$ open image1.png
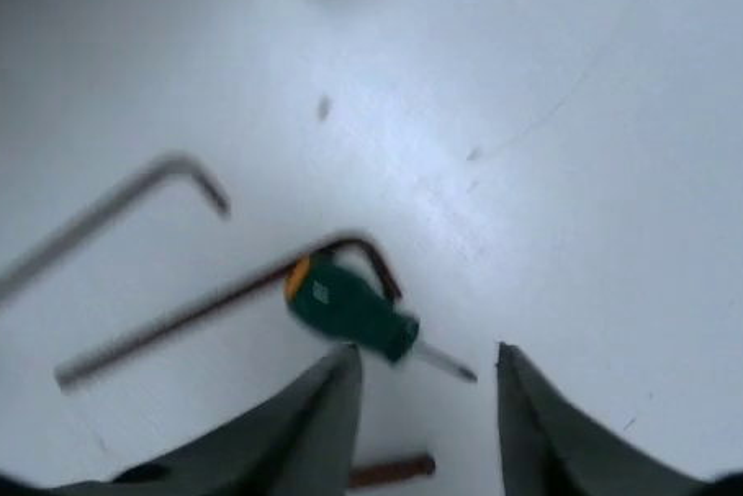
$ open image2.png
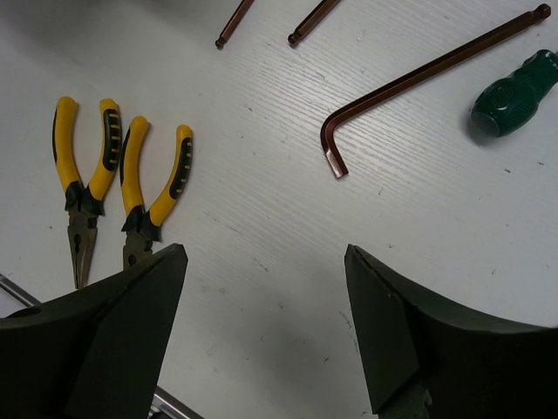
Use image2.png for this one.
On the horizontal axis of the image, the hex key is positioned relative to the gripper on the right.
